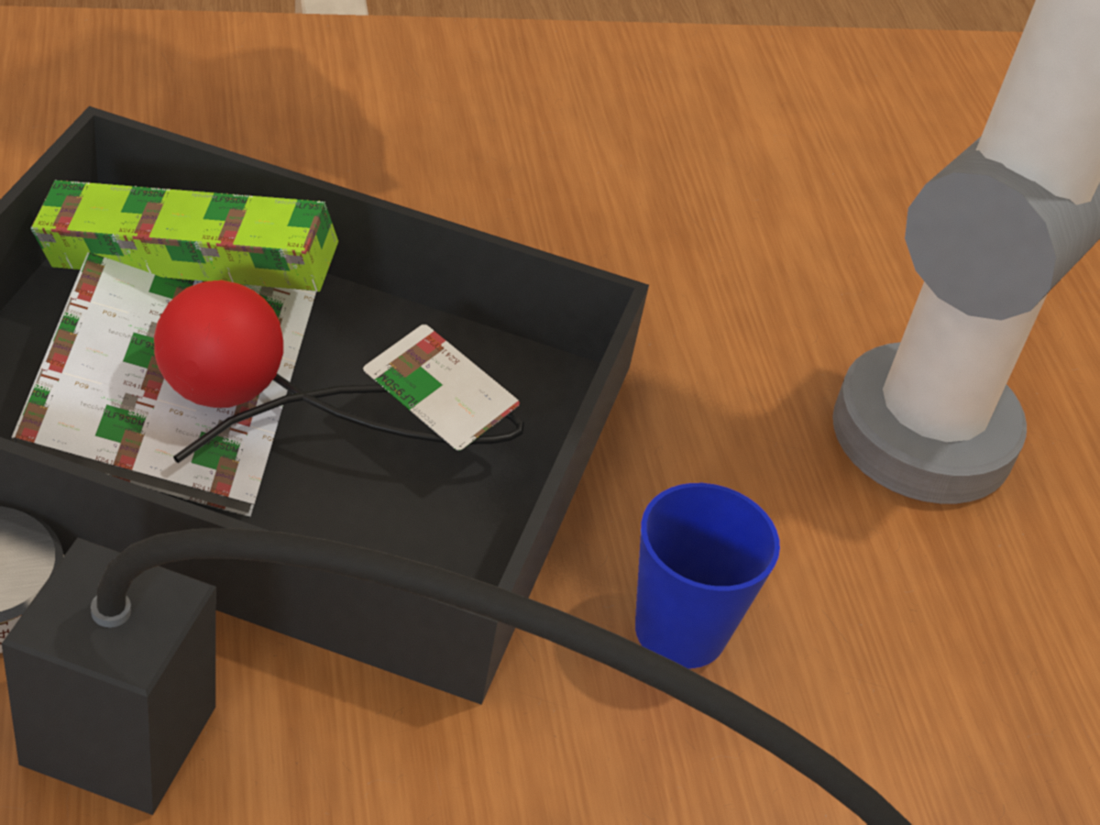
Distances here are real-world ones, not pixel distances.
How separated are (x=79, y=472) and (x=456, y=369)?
0.24 m

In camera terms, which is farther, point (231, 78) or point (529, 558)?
point (231, 78)

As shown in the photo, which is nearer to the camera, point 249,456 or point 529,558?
point 529,558

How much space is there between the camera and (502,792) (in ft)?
3.02

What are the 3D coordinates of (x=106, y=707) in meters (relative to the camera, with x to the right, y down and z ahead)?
(-0.212, 0.141, 0.824)

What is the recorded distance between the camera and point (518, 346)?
1163mm

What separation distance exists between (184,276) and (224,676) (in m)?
0.27

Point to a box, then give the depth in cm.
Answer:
(189,234), 105.5 cm

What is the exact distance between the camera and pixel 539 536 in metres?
0.97

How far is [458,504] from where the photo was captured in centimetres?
105.6

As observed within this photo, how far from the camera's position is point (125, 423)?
1.02m

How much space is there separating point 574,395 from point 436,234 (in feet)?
0.46

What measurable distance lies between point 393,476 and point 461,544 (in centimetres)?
6.7

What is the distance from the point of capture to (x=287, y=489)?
1045 millimetres

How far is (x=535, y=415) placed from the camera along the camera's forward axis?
1.12m

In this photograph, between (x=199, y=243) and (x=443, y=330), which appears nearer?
(x=199, y=243)

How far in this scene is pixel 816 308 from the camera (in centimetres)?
123.9

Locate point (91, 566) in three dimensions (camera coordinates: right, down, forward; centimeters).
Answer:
(-22.7, 7.7, 85.3)
